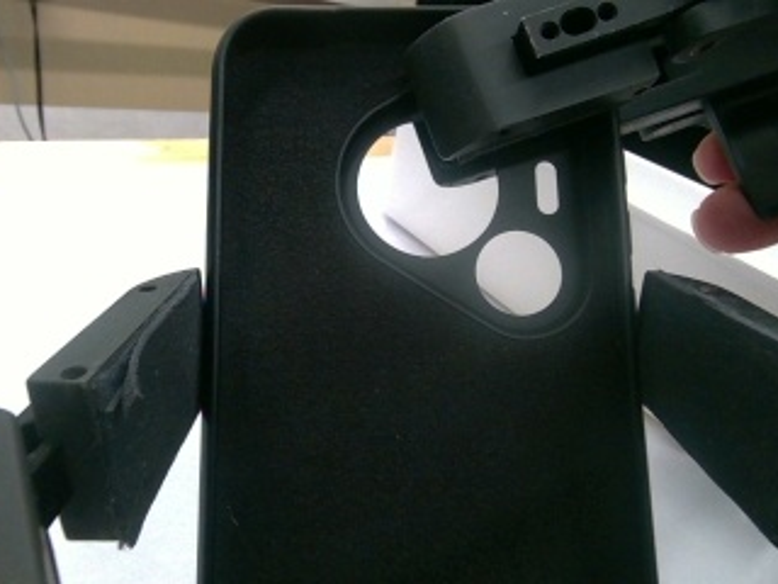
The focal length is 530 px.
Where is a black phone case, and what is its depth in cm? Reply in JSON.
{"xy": [424, 422], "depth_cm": 8.6}
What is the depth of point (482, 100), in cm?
8.1
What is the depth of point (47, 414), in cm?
6.1
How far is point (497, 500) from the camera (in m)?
0.08
